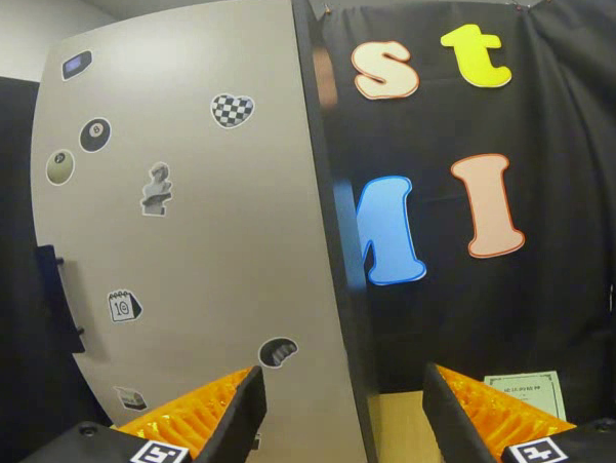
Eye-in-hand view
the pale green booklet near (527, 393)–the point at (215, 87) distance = 746 mm
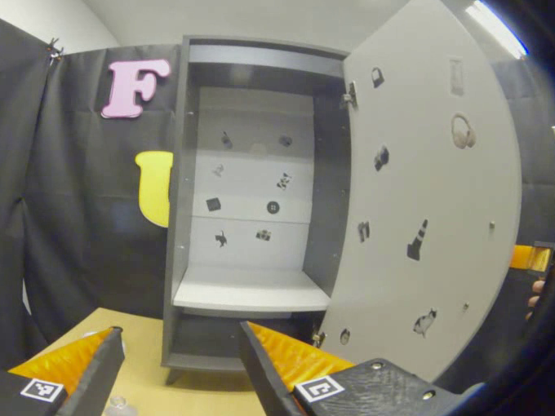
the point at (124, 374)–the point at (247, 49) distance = 483 mm
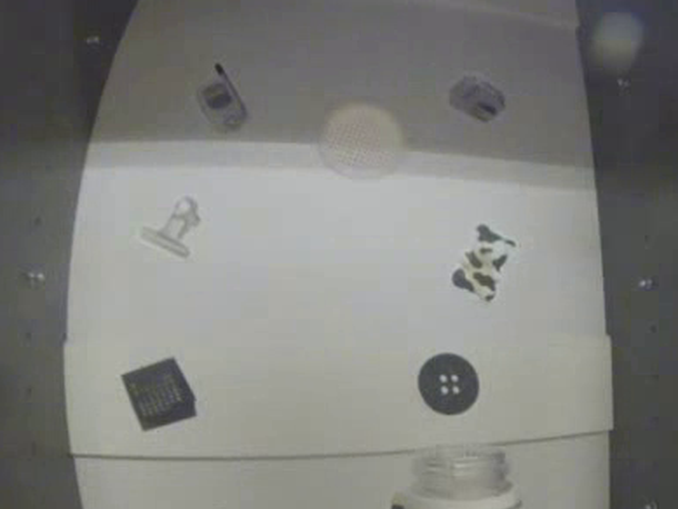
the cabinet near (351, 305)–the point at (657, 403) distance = 95 mm
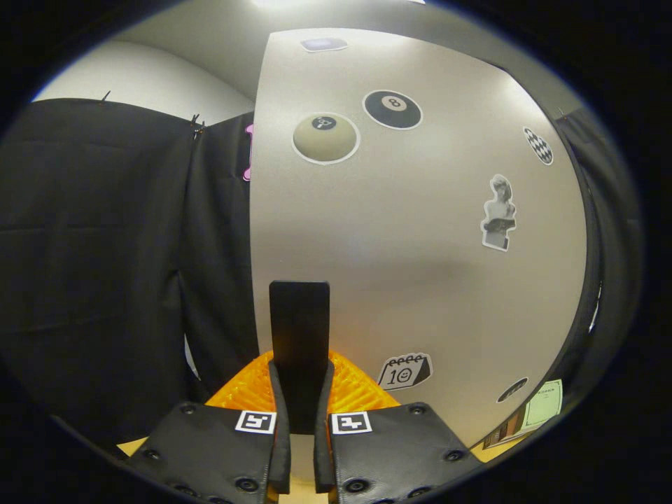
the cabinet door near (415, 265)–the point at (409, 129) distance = 114 mm
